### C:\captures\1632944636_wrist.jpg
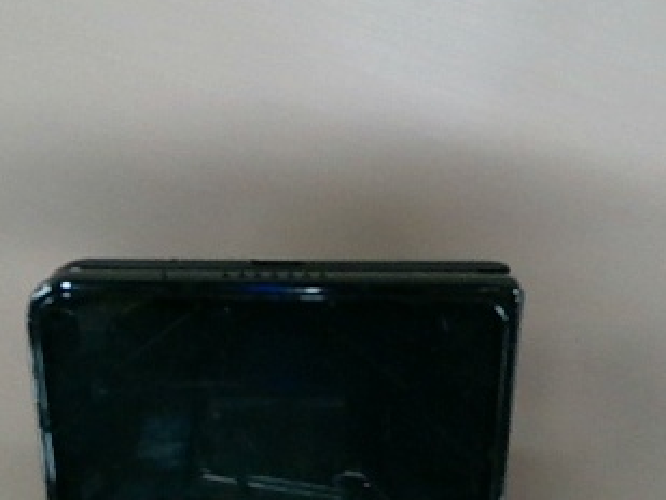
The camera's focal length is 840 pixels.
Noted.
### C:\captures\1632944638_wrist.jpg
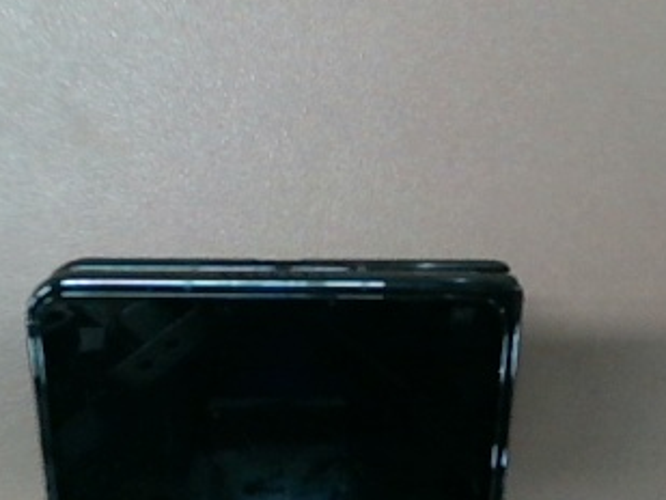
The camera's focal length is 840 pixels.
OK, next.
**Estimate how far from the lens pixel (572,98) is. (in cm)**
16.9

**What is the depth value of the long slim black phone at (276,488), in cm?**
12.6

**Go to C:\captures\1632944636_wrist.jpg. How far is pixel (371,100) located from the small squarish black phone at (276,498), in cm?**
9.7

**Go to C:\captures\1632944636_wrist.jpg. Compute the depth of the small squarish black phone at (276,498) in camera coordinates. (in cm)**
12.6

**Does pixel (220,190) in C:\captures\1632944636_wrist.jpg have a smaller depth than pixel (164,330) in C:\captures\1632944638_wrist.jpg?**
No.

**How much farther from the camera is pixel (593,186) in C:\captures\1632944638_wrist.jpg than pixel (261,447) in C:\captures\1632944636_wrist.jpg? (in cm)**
4.6

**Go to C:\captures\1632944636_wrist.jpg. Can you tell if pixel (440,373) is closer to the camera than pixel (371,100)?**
Yes.

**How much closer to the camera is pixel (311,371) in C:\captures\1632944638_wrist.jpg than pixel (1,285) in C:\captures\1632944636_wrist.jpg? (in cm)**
8.4

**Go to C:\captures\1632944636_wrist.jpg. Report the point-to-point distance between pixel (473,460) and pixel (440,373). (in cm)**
1.5

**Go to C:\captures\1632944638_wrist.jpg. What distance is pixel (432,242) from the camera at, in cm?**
16.7

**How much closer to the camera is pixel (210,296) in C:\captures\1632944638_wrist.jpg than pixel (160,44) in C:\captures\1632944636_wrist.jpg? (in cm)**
7.0

